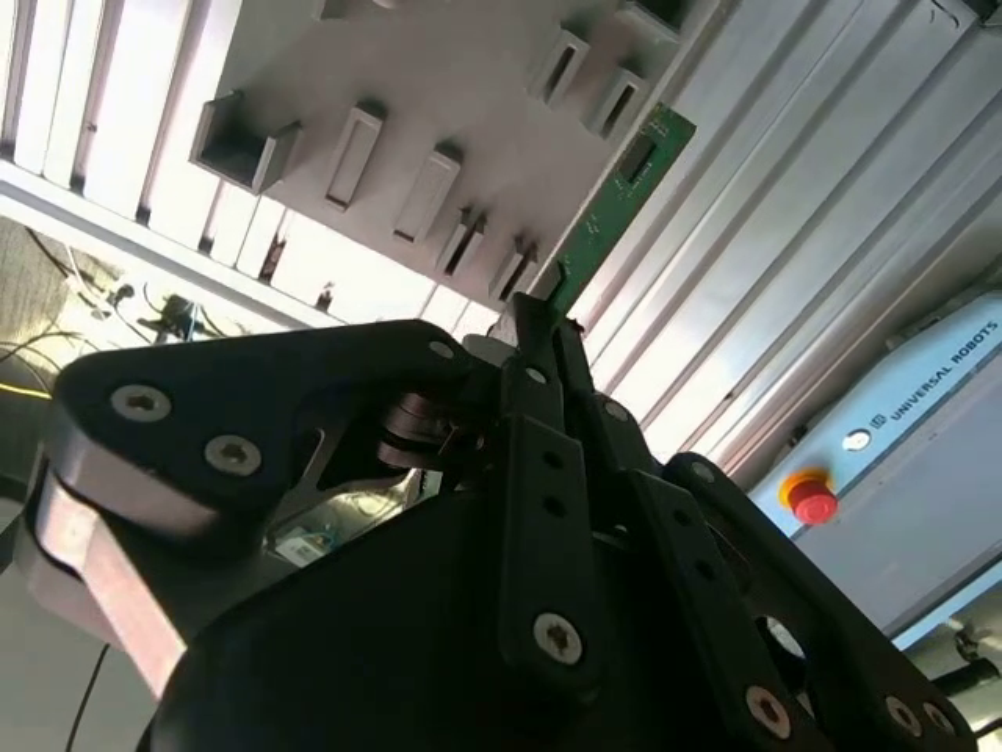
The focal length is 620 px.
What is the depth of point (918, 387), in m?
0.39
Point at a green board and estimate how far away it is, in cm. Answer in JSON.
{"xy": [655, 148], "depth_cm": 16.0}
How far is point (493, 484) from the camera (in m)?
0.09
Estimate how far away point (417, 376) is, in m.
0.11
